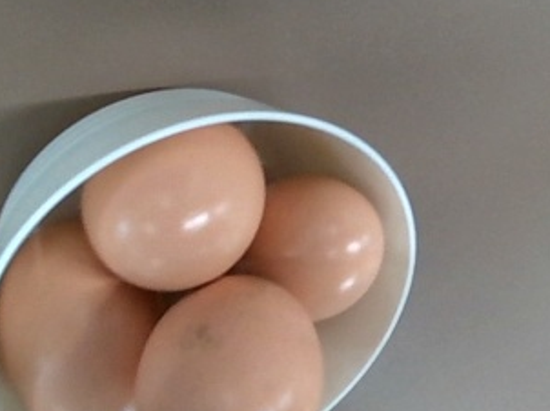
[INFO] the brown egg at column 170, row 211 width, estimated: 4.2 centimetres
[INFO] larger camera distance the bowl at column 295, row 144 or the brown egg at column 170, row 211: the bowl
